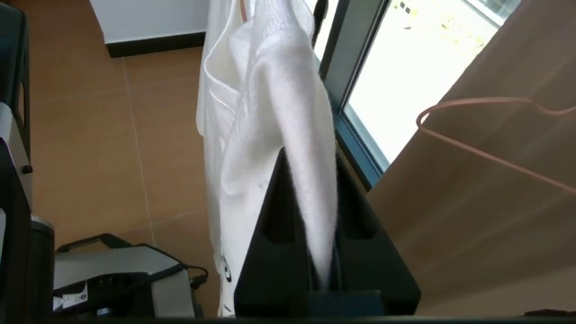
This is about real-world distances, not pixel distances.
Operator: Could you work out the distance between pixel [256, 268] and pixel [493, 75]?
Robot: approximately 649 millimeters
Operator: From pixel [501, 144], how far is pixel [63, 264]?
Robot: approximately 1145 millimeters
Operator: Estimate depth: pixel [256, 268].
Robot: approximately 78 millimeters
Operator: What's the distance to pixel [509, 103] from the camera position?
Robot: approximately 552 millimeters
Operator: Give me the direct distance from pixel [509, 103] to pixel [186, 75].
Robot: approximately 1491 millimeters
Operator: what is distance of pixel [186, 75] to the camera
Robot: approximately 1614 millimeters
